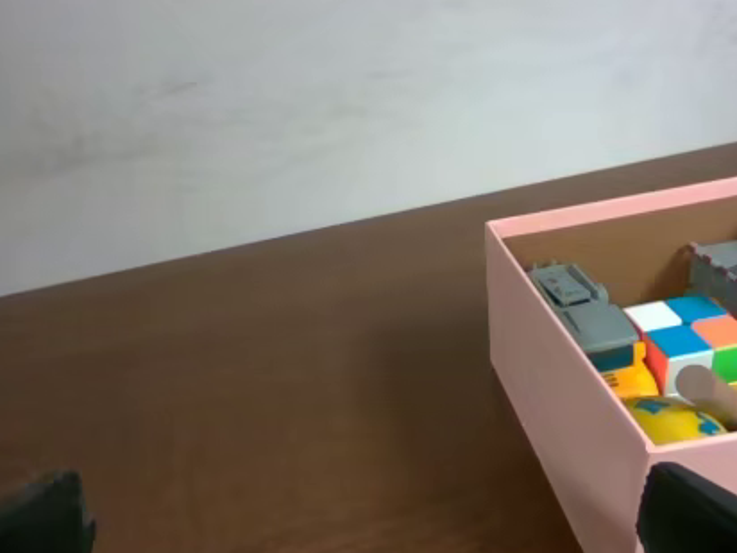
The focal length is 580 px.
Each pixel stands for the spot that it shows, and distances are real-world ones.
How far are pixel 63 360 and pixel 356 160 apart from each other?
1.093 ft

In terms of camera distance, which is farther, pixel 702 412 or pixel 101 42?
pixel 101 42

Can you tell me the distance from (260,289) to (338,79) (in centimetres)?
21.9

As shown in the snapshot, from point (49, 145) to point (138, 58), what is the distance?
0.121 meters

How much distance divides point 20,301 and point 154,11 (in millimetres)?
313

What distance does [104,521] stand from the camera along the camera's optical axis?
320 mm

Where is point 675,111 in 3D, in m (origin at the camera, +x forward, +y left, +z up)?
(0.646, -0.342, 0.183)

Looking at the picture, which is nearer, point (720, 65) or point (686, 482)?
point (686, 482)

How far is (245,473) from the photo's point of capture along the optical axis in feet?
1.105

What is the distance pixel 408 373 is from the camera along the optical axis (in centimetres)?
39.7

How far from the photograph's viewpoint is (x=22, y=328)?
53.3 centimetres

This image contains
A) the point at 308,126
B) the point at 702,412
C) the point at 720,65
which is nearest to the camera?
the point at 702,412

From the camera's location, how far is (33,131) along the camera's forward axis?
21.44 inches

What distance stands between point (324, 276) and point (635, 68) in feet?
1.313

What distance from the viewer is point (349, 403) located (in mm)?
377

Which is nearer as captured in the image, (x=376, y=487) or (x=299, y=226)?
(x=376, y=487)

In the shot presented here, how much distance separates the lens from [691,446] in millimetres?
178

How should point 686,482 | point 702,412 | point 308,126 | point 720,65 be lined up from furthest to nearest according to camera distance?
point 720,65 > point 308,126 > point 702,412 > point 686,482

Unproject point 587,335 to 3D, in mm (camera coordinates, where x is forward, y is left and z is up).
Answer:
(291, -110, -30)

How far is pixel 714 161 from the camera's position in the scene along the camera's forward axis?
633mm

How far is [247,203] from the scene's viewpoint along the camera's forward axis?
0.608 m

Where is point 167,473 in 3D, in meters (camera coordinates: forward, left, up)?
(0.346, 0.121, -0.119)

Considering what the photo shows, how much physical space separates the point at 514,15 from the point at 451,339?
1.136ft
